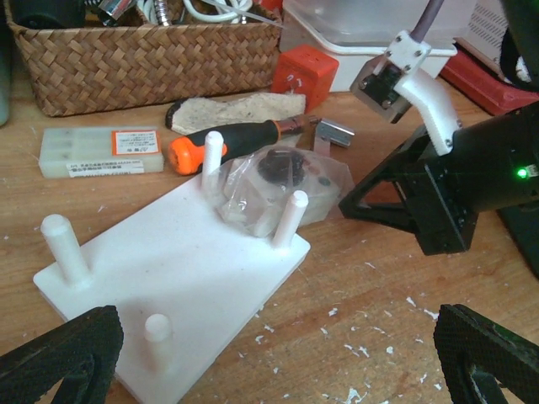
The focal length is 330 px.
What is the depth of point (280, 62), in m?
0.405
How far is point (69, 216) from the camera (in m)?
0.257
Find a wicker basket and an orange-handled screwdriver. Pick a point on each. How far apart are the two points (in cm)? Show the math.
Wicker basket: pixel (87, 71), depth ~ 30.0 cm
Orange-handled screwdriver: pixel (244, 139), depth ~ 31.4 cm
Gap in the image plane ~ 15.7 cm
Depth gap = 31.4 - 30.0 = 1.4 cm
Total distance = sqrt(gap in the image plane**2 + depth gap**2) = sqrt(15.7**2 + 1.4**2) = 15.8 cm
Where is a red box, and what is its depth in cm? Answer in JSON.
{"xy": [306, 71], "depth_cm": 39.3}
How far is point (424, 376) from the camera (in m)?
0.236
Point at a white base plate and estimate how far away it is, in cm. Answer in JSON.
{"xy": [173, 261], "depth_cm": 23.6}
